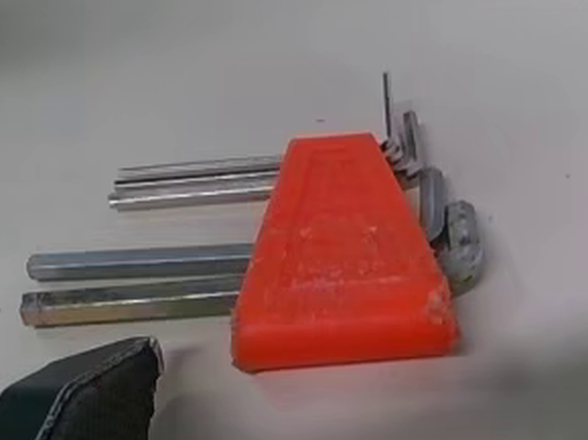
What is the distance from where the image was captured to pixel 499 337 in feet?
0.348

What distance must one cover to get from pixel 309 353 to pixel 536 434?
3.0cm

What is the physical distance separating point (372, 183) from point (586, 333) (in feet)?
0.125

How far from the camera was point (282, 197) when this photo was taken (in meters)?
0.120

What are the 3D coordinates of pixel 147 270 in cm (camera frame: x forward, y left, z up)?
(12.0, 2.2, -0.8)

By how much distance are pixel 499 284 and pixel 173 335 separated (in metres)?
0.047

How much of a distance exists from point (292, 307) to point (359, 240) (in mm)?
15

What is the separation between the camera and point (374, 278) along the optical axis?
0.337 ft

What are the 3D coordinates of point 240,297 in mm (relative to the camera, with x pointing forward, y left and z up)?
(106, 7, -10)

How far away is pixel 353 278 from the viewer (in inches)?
4.07

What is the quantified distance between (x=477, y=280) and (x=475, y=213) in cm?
1.4

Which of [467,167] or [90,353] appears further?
[467,167]

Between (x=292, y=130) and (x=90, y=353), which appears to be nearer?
(x=90, y=353)

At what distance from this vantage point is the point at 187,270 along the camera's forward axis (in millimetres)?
119

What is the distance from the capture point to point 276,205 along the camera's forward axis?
119 millimetres

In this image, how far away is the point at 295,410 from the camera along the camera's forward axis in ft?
0.334

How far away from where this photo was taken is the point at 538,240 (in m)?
0.117

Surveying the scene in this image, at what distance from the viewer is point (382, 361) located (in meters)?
0.106

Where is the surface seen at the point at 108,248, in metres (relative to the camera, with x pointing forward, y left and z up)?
(0.127, 0.029, -0.005)

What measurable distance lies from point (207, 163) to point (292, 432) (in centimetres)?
5.5
